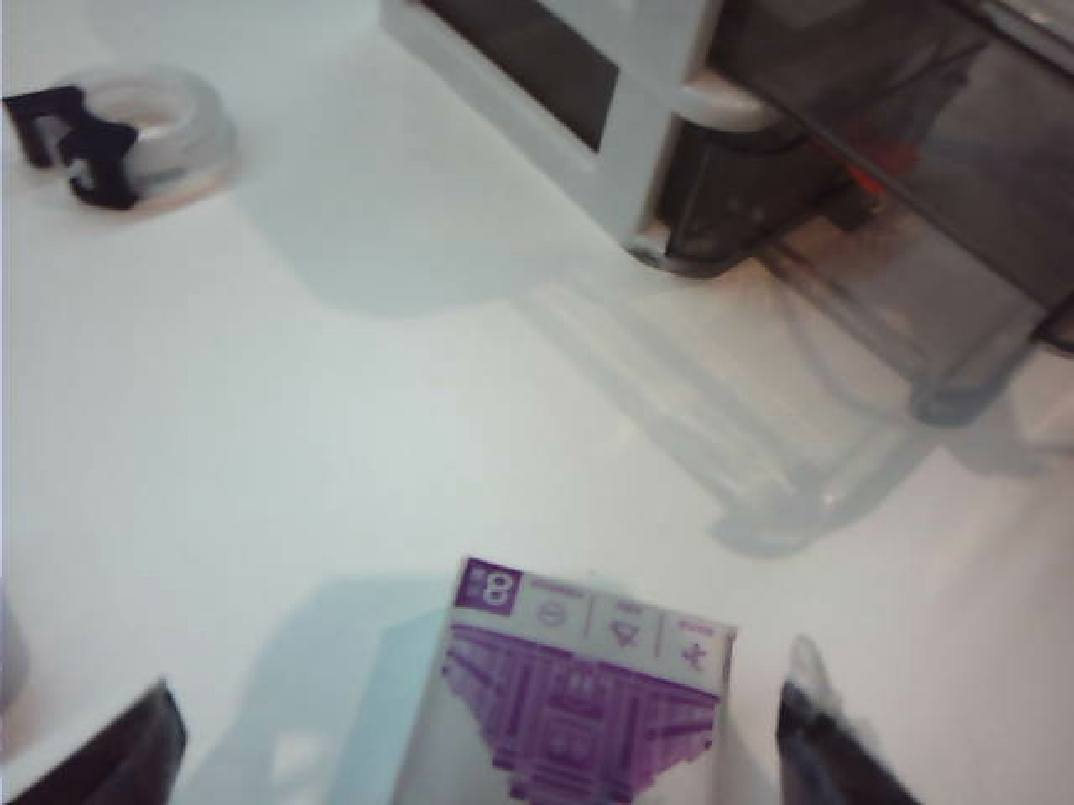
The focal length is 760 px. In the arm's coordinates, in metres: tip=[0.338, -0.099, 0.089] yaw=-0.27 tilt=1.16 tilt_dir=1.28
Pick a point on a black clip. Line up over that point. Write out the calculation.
Black clip: at (104, 156)
Spot straight below the gripper: (475, 770)
Gap right in the image ~ -0.115 m
Gap up in the image ~ 0.153 m
Image right, in the arm's axes = (cos(yaw), sin(yaw)) = (cos(-0.27), sin(-0.27)) = (0.964, -0.267)
Image up, in the arm's axes = (-sin(yaw), cos(yaw)) = (0.267, 0.964)
Move = gap right * image right + gap up * image up = -0.115 * (0.964, -0.267) + 0.153 * (0.267, 0.964) = (-0.070, 0.178) m
Goal = tip + move = (0.338, -0.099) + (-0.070, 0.178) = (0.268, 0.079) m
Distance to move = sqrt((-0.070)**2 + 0.178**2) = 0.191 m
Already lined up (within 0.02 m)? 0.191 >= 0.02, so no
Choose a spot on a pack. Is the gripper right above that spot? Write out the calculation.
Pack: at (589, 686)
Spot straight below the gripper: (475, 770)
Gap right in the image ~ 0.019 m
Gap up in the image ~ 0.014 m
Image right, in the arm's axes = (cos(yaw), sin(yaw)) = (cos(-0.27), sin(-0.27)) = (0.964, -0.267)
Image up, in the arm's axes = (-sin(yaw), cos(yaw)) = (0.267, 0.964)
Move = gap right * image right + gap up * image up = 0.019 * (0.964, -0.267) + 0.014 * (0.267, 0.964) = (0.022, 0.008) m
Goal = tip + move = (0.338, -0.099) + (0.022, 0.008) = (0.360, -0.091) m
Distance to move = sqrt(0.022**2 + 0.008**2) = 0.023 m
Lined up (within 0.02 m)? 0.023 >= 0.02, so no
